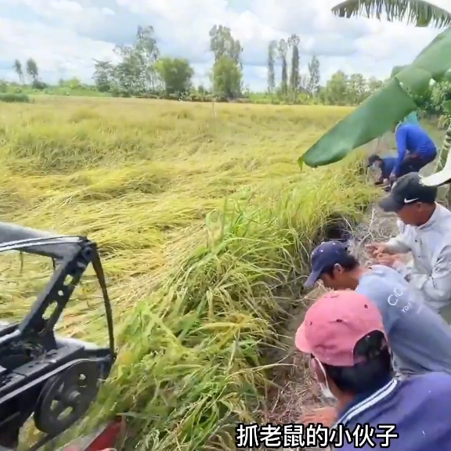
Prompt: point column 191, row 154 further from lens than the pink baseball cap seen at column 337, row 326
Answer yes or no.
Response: yes

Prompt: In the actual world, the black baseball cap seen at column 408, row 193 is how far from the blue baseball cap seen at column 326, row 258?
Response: approximately 0.45 m

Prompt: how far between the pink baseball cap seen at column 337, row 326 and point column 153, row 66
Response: approximately 1.70 m

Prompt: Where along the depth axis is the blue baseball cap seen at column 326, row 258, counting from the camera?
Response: approximately 2.18 m

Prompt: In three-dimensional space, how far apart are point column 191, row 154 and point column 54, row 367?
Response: approximately 1.41 m

